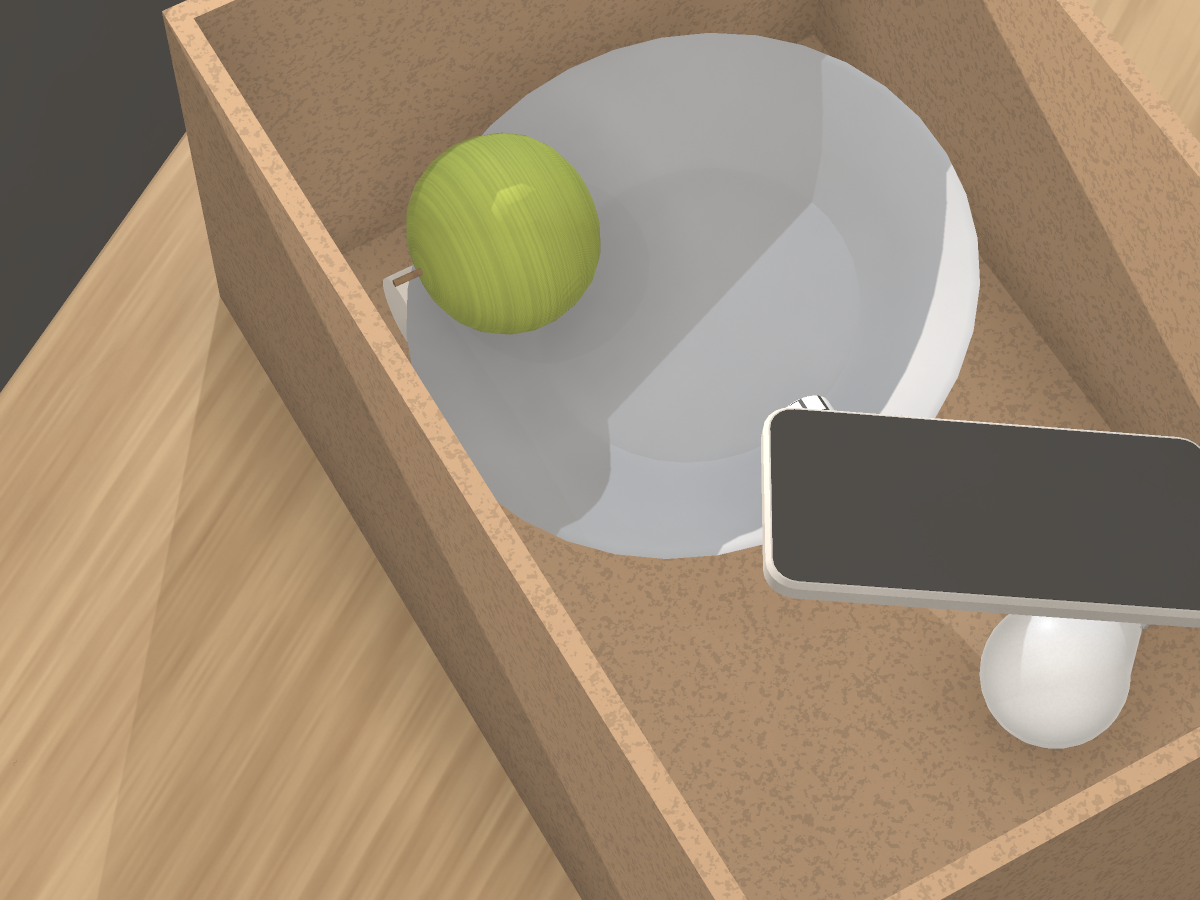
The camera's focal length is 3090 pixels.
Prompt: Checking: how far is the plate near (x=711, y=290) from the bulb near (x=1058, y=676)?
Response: 17.6cm

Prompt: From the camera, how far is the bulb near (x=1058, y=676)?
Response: 100.8cm

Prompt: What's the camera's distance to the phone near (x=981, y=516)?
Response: 95.5cm

